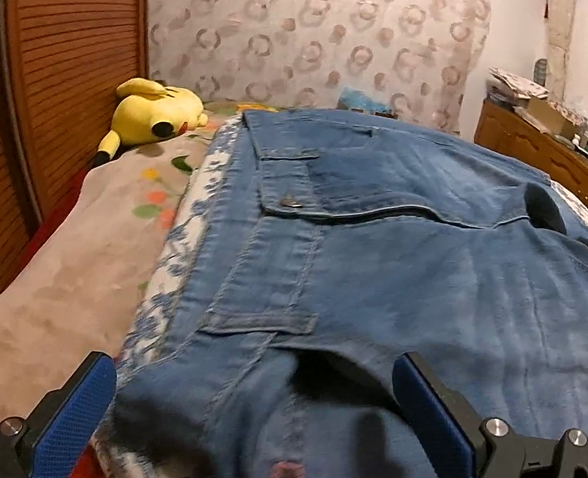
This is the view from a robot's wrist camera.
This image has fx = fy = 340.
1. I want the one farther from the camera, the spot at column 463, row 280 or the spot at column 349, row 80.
the spot at column 349, row 80
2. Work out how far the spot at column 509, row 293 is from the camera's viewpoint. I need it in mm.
around 182 millimeters
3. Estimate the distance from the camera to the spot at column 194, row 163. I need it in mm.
around 750 millimeters
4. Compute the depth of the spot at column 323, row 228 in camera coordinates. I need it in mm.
around 234 millimeters
